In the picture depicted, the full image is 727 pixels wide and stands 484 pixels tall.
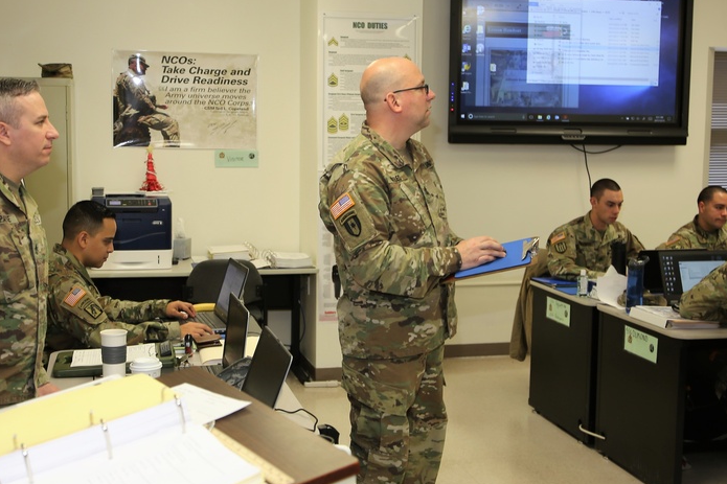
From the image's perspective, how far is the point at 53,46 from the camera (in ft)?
17.0

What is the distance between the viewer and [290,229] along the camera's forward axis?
5.71m

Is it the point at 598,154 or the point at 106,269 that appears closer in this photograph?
the point at 106,269

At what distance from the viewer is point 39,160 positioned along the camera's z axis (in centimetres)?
217

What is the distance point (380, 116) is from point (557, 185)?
139 inches

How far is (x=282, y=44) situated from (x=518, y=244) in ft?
11.3

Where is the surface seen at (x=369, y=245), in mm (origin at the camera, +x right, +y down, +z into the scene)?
(19, 9, 2544)

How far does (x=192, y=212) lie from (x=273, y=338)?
352 cm

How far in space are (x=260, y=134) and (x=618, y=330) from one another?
9.02 ft

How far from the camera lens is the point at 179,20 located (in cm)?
537

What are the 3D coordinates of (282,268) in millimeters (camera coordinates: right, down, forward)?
(-508, 165, 5234)

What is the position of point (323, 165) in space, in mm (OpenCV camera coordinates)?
(-252, -483, 5254)

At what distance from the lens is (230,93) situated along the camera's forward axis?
18.0ft

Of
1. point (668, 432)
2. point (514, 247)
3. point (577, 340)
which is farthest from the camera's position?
point (577, 340)

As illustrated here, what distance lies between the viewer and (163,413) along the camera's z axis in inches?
56.8

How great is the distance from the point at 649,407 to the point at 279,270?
2388 millimetres

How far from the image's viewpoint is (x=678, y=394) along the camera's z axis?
351cm

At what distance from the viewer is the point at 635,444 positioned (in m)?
3.83

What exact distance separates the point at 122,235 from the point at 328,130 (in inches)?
56.0

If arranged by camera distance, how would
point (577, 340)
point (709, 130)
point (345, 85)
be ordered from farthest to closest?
point (709, 130) > point (345, 85) > point (577, 340)

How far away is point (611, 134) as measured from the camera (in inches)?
231

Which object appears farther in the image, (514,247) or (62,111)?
(62,111)
